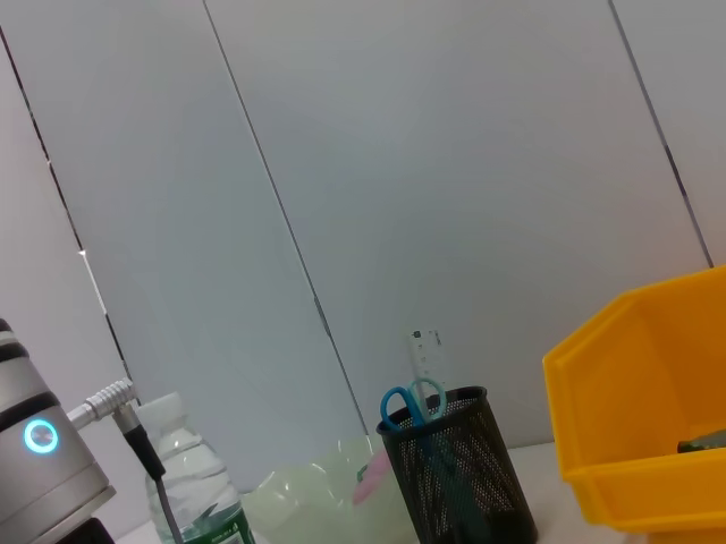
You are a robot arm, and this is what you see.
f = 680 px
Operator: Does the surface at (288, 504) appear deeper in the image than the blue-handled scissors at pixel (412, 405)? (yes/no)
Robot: yes
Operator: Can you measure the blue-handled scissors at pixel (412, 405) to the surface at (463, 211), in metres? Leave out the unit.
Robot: 0.230
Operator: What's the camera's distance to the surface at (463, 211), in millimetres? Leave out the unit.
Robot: 662
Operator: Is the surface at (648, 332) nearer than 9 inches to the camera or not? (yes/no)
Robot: no
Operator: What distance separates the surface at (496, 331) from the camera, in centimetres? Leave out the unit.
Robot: 66.9
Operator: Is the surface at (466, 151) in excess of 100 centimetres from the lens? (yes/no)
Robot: no
